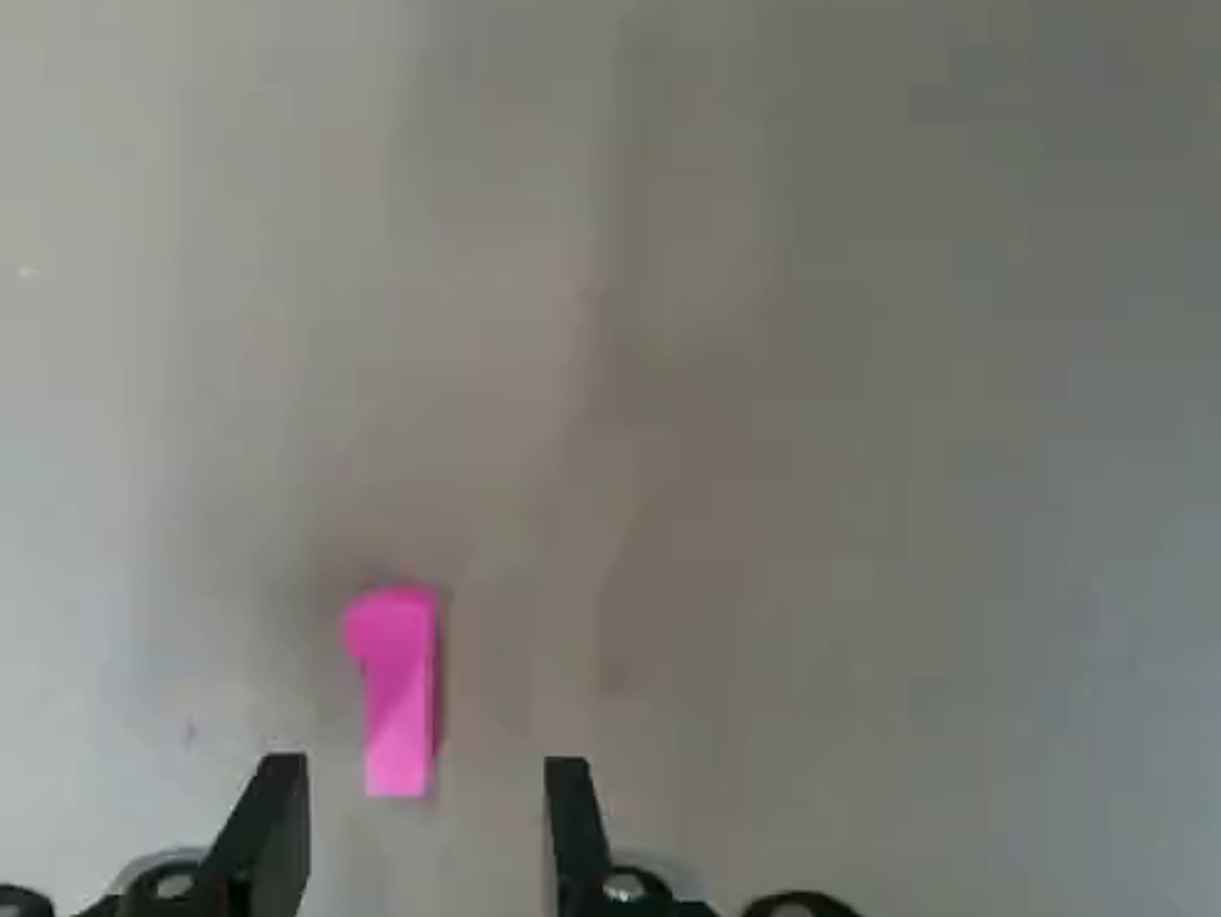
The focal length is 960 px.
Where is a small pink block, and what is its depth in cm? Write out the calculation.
Location: (389, 626)
Edges: (390, 589), (390, 797)
Size in pixels = 797 - 589 = 208 px
Real size ~ 4.0 cm
Depth = focal length * real size / size in pixels = 960 * 4.0 / 208 = 18.5 cm
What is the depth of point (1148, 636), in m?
0.180
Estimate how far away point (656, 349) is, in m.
0.175
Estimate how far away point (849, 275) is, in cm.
17.1
